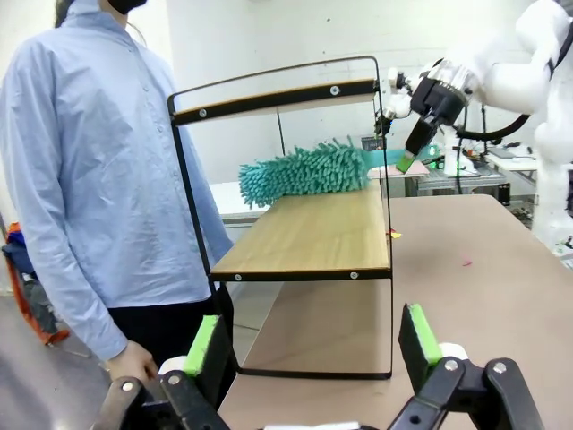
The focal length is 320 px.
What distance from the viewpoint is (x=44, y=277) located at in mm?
388

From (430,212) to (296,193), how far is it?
483 mm

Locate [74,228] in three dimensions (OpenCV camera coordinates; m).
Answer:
(-0.369, -0.004, 0.462)

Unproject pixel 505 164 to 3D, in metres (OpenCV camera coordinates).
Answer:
(1.357, -0.427, 1.725)

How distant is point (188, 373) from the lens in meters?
0.099

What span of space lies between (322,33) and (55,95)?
3.233 m

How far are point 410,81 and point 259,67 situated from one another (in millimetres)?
3109

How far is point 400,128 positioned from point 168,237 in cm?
308.1

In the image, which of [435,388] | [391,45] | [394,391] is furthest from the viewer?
[391,45]

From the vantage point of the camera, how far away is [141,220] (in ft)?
1.714

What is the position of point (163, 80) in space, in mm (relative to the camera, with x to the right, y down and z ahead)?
(-284, -332, 618)

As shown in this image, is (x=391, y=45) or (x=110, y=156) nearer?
(x=110, y=156)

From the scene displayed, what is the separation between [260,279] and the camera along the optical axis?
35.0 cm

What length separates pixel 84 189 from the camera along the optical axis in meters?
0.455

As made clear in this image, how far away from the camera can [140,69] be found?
0.538 metres

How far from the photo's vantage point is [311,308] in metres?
0.551

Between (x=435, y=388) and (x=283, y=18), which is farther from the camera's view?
(x=283, y=18)

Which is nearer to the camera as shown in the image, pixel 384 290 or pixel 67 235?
pixel 67 235

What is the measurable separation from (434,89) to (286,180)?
32.3cm

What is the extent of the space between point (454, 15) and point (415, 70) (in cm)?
81.3

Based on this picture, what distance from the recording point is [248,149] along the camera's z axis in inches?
113.30

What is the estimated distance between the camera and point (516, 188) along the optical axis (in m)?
3.004

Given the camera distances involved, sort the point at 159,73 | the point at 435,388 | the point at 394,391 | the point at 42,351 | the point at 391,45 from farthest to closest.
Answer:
1. the point at 391,45
2. the point at 42,351
3. the point at 159,73
4. the point at 394,391
5. the point at 435,388
